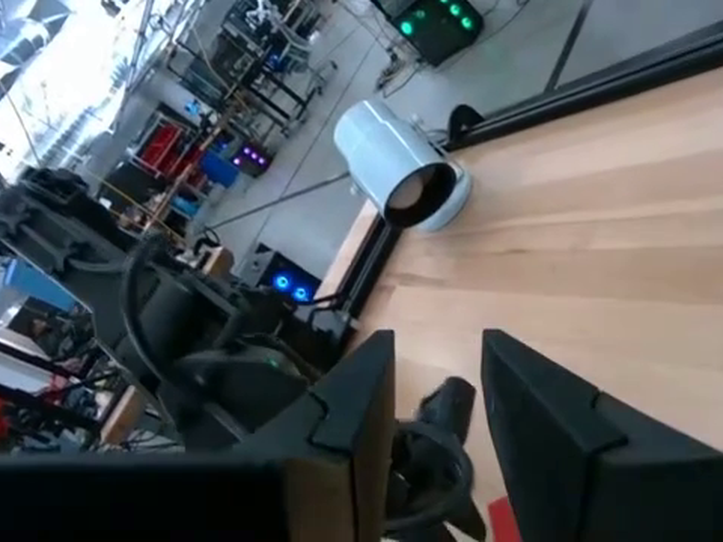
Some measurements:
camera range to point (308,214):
160.3 inches
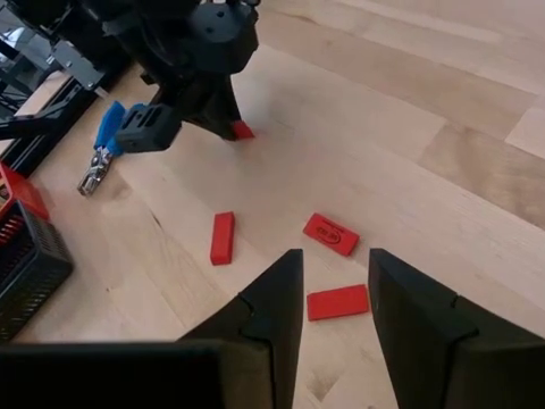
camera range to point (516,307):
8.8 inches
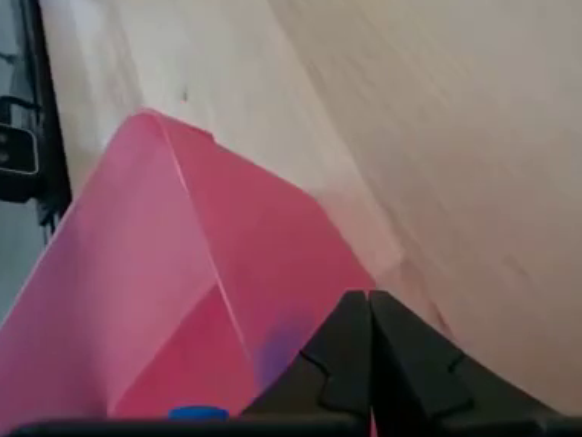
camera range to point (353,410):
2.3 inches
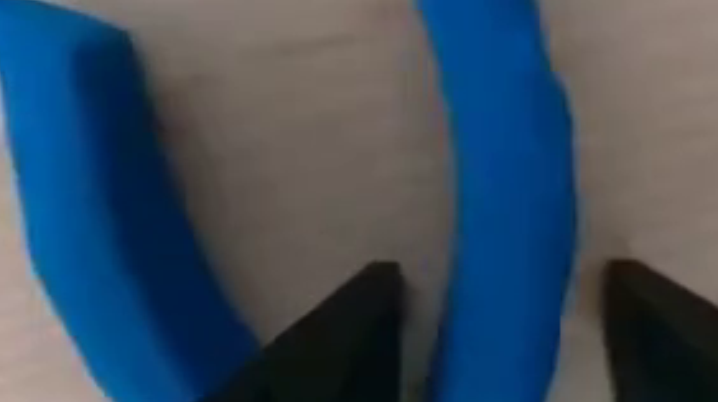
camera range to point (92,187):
3.6 inches
